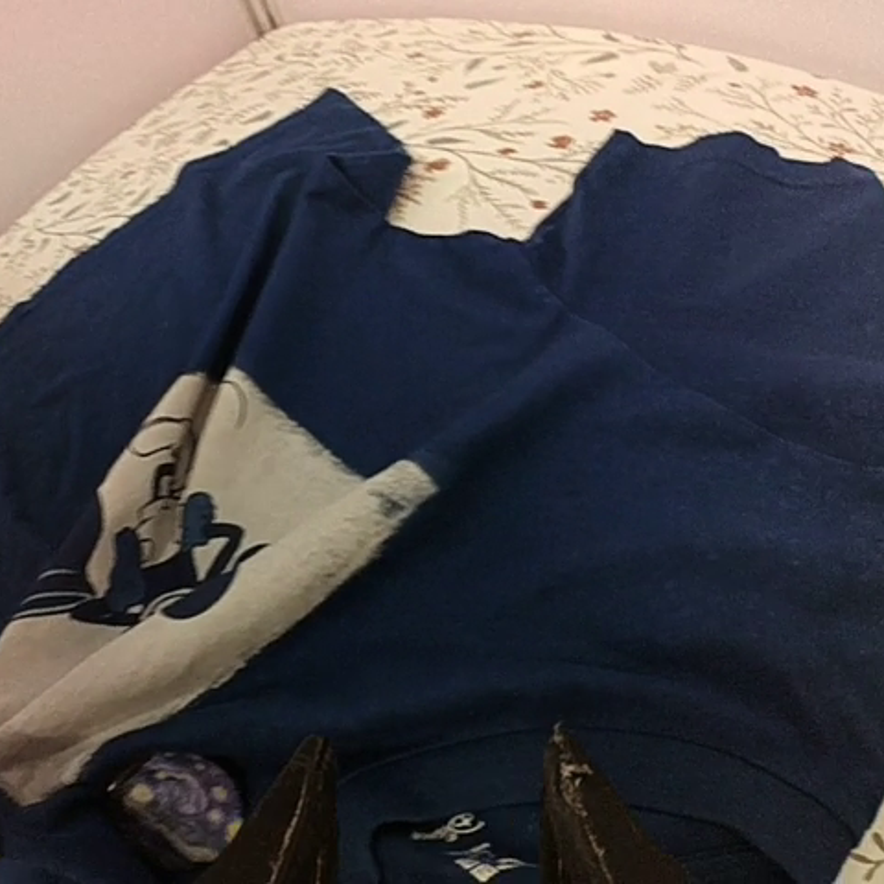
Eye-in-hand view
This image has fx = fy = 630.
| the clothing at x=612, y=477 L-R distance from jaws | right: 0.061 meters |
| the clothing ahead of fingertips along the gripper's pointing direction | 0.117 meters |
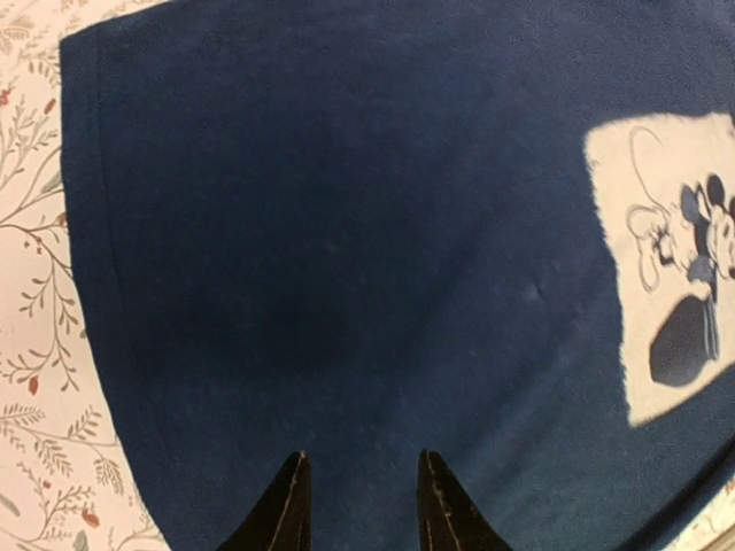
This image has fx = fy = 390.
| the navy cloth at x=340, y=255 L-R distance from jaws | left: 0.011 meters |
| the navy cloth ahead of fingertips along the gripper's pointing direction | 0.091 meters |
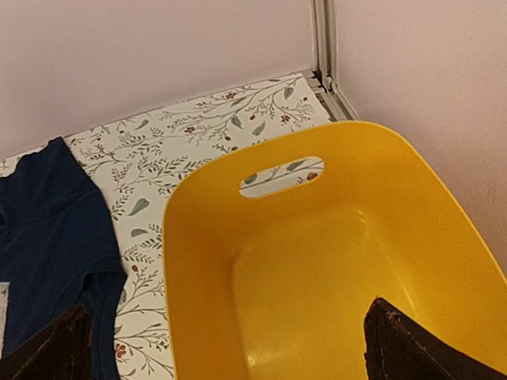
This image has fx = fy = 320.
| the clothing L-R distance from jaws | left: 0.317 meters |
| the clothing ahead of fingertips along the gripper's pointing direction | 0.192 meters |
